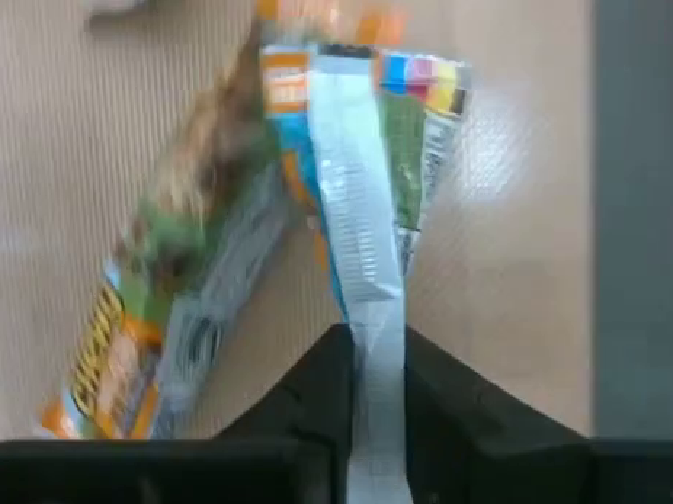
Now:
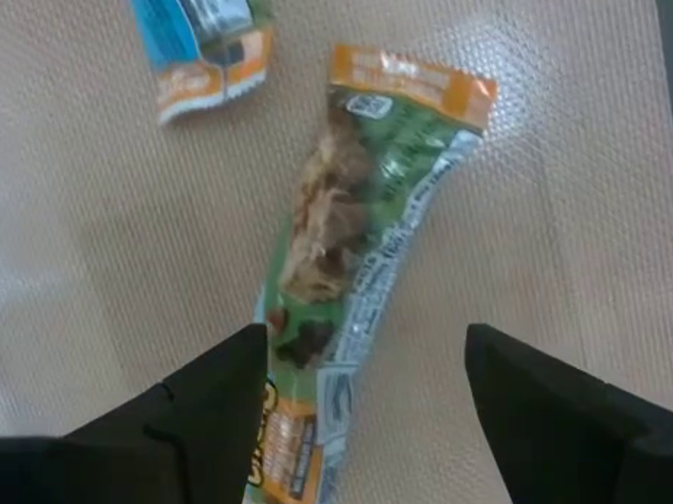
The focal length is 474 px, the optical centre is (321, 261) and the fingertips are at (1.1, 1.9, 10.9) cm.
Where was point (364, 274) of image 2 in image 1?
[247, 205]
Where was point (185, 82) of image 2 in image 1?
out of view
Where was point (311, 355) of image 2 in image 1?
[168, 275]
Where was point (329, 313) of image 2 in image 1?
[194, 233]
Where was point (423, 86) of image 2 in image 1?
[339, 19]
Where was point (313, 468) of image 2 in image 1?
[146, 403]
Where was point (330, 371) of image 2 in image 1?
[192, 309]
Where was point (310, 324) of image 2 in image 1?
[172, 243]
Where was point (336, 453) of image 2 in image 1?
[181, 399]
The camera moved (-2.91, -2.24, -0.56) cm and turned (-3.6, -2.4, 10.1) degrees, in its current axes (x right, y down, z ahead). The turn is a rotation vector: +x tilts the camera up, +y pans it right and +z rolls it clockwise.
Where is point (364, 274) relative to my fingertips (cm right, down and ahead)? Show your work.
Match in image 1: (247, 205)
Lens distortion: small
Corrected for the turn = (247, 205) rotated by (3.6, 2.4, -10.1) degrees = (255, 187)
Parallax in x = 255 − 364 = -109 px
Pixels from centre = 255 − 321 = -66 px
Depth = (focal length × move right − pixels from centre × move ahead) / parallax = (474 × (-2.91) − (-66) × (-0.56)) / (-109) = (-1379.34 − 36.96) / (-109) = -1416.3 / (-109) = 13.0 cm
Right of the camera = (x − centre x) × depth / focal length = (364 − 321) × 13.0 / 474 = 1.2 cm
Down from the camera = (y − centre y) × depth / focal length = (274 − 261) × 13.0 / 474 = 0.4 cm
From the fingertips = (right, down, depth) − fingertips = (1.2, 0.4, 13.0) − (1.1, 1.9, 10.9) = (0.1, -1.5, 2.1) cm
Between the fingers? no
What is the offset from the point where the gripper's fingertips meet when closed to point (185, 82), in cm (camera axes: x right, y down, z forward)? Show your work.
Match in image 1: out of view, so can't triangulate
Estimated depth ≈ 12.9 cm
Right of the camera = (x − centre x) × depth / focal length = (185 − 321) × 12.9 / 474 = -3.7 cm
Down from the camera = (y − centre y) × depth / focal length = (82 − 261) × 12.9 / 474 = -4.9 cm
From the fingertips = (right, down, depth) − fingertips = (-3.7, -4.9, 12.9) − (1.1, 1.9, 10.9) = (-4.8, -6.8, 2.0) cm
Between the fingers? no
